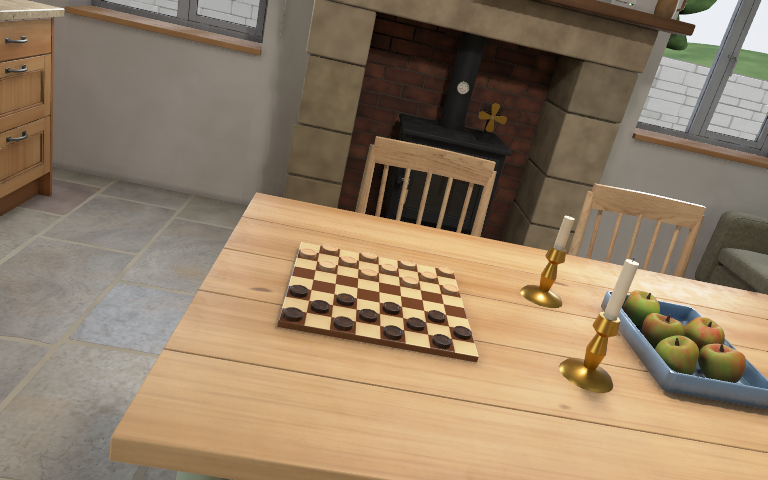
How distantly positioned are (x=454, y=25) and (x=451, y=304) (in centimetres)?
199.2

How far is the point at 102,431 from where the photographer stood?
65.15 inches

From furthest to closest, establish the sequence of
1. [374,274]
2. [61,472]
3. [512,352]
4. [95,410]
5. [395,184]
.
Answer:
[395,184] → [95,410] → [61,472] → [374,274] → [512,352]

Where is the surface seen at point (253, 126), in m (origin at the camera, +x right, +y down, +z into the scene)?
(-0.722, -0.628, 3.306)

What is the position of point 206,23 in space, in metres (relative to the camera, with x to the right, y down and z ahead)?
(-0.999, -1.219, 3.363)

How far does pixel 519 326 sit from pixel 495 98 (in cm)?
237.4

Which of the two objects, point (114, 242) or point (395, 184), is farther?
point (395, 184)

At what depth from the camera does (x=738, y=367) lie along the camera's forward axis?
3.338 feet

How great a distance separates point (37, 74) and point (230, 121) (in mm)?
942

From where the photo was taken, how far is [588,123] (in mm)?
2930

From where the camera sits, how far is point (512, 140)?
3.345 metres

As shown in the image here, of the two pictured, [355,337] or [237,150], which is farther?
[237,150]

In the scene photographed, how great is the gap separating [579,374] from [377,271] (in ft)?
1.350

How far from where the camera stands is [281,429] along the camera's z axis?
71.2cm

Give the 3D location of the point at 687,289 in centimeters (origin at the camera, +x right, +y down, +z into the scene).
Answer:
(75.7, 12.3, 148.9)

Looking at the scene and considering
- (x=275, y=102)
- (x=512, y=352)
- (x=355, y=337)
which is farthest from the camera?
(x=275, y=102)

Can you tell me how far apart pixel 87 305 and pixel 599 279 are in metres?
1.787

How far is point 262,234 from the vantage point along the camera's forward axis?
1230mm

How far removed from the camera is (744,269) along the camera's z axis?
3.121 meters

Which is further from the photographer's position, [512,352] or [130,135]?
[130,135]

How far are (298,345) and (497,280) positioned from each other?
1.783 feet

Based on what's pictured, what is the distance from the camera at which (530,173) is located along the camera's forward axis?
10.745ft

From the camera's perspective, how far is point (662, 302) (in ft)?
4.136
